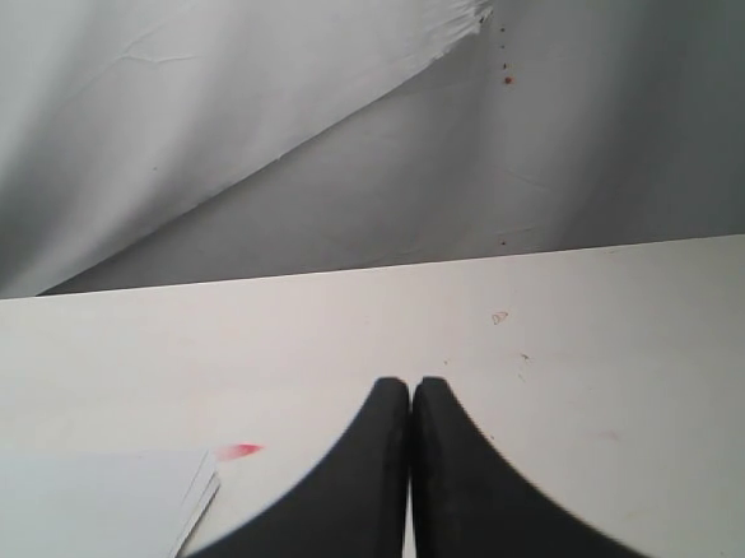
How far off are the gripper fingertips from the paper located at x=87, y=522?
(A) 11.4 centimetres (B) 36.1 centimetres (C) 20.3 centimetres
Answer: B
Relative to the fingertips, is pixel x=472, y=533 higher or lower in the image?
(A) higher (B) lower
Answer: B
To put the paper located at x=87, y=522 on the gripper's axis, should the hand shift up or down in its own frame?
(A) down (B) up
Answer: A
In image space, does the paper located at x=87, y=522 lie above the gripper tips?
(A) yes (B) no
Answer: B
